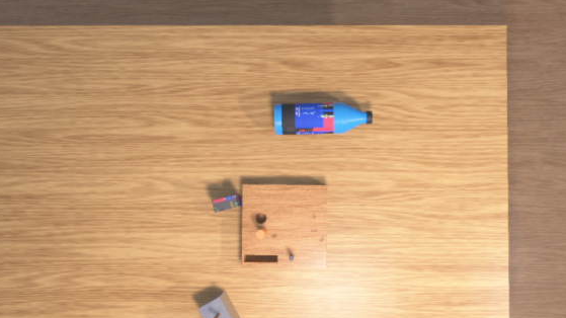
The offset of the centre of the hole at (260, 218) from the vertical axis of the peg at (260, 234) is 3.0cm.
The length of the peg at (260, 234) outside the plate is 6.8cm.
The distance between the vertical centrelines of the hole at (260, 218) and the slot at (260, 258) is 9.0cm.
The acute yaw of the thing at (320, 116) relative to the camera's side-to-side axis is 1 deg.
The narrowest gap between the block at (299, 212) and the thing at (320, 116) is 11.2cm.
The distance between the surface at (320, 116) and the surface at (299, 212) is 21.6cm.
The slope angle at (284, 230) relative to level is 0 deg.
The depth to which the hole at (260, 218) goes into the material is 2.9cm.
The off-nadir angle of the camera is 4 deg.
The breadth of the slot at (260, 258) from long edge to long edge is 1.7cm.
